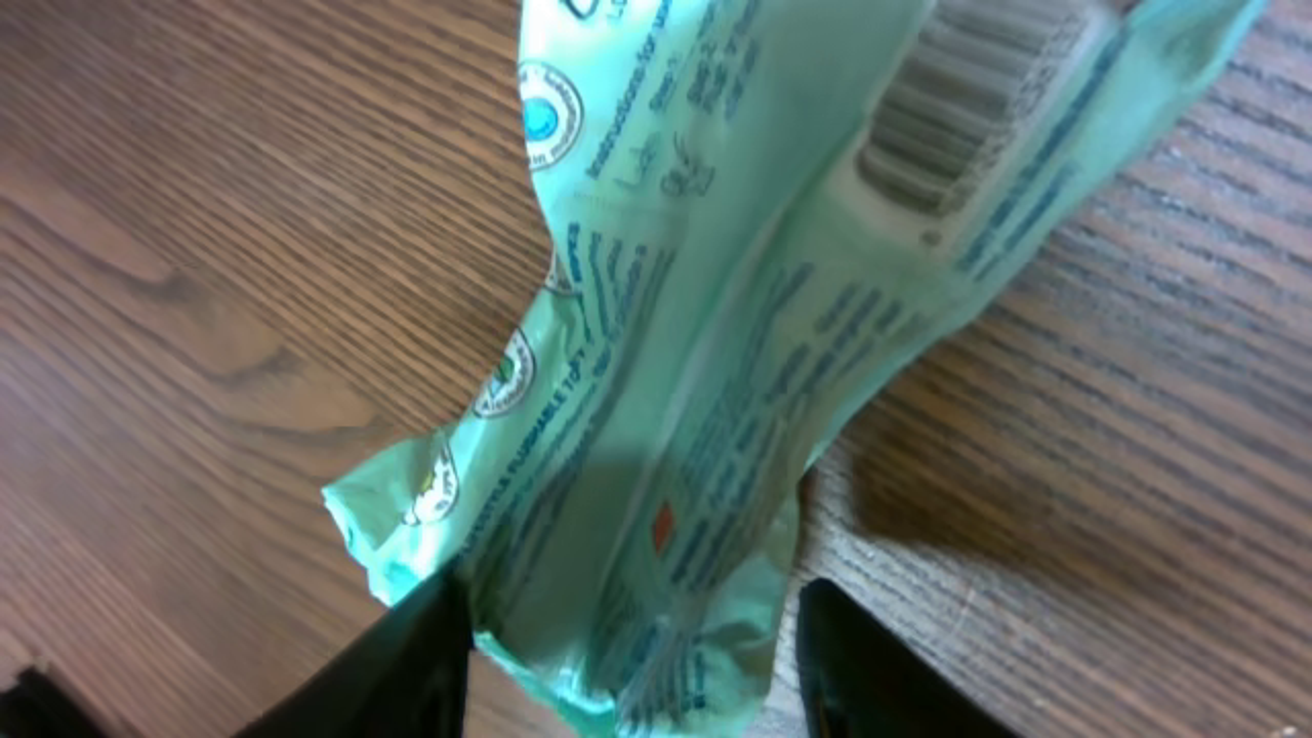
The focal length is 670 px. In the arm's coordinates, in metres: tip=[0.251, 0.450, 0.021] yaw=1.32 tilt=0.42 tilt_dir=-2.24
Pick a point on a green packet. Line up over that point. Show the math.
Green packet: at (816, 160)
Where the gripper would land: (648, 609)
Offset right in the image: about 0.019 m
Offset up in the image: about 0.062 m
Image right, in the arm's axes = (cos(yaw), sin(yaw)) = (cos(1.32), sin(1.32)) = (0.248, 0.969)
Image up, in the arm's axes = (-sin(yaw), cos(yaw)) = (-0.969, 0.248)
Move = offset right * image right + offset up * image up = 0.019 * (0.248, 0.969) + 0.062 * (-0.969, 0.248) = (-0.055, 0.034) m
Target = tip + move = (0.251, 0.450) + (-0.055, 0.034) = (0.196, 0.484) m
Length of the move = sqrt((-0.055)^2 + 0.034^2) = 0.065 m
Lined up to begin with (within 0.02 m)? 0.065 >= 0.02, so no
